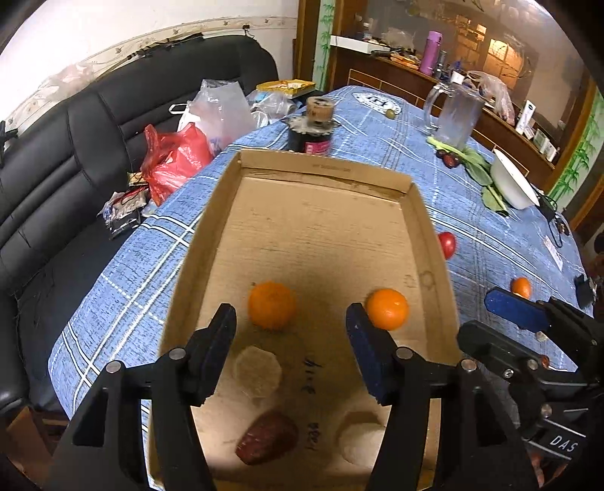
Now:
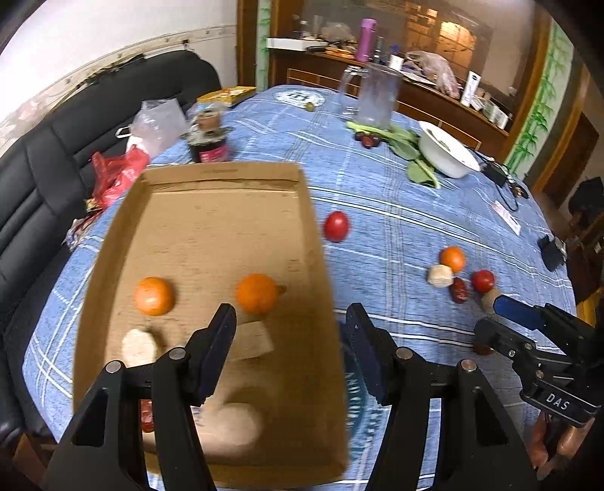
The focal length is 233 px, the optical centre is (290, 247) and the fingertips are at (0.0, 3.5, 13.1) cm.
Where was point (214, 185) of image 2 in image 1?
[320, 181]
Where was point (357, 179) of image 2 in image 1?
[449, 199]
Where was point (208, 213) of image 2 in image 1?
[317, 212]
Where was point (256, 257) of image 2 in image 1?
[374, 269]
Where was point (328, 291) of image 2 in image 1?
[455, 312]
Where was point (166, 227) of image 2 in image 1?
[268, 220]
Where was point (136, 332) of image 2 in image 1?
[258, 350]
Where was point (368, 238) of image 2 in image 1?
[462, 260]
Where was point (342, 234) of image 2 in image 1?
[448, 255]
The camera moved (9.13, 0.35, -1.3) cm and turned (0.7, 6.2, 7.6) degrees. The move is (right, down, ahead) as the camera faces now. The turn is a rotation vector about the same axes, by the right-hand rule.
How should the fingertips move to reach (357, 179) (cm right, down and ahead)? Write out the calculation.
Match in image 1: (449, 199)
Lens distortion: too large to triangulate
Estimated depth ≈ 30.6 cm
Right of the camera ≈ 9.3 cm
Down from the camera ≈ -9.5 cm
From the fingertips = (right, down, depth) - fingertips = (9.3, -9.5, 30.6) - (0.0, 3.5, 13.1) = (9.3, -13.0, 17.5) cm
Between the fingers? no
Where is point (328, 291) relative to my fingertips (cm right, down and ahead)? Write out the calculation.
Match in image 1: (455, 312)
Lens distortion: too large to triangulate
Estimated depth ≈ 17.5 cm
Right of the camera = (x - centre x) × depth / focal length = (328 - 290) × 17.5 / 233 = 2.9 cm
Down from the camera = (y - centre y) × depth / focal length = (291 - 247) × 17.5 / 233 = 3.3 cm
From the fingertips = (right, down, depth) - fingertips = (2.9, 3.3, 17.5) - (0.0, 3.5, 13.1) = (2.9, -0.2, 4.4) cm
Between the fingers? no
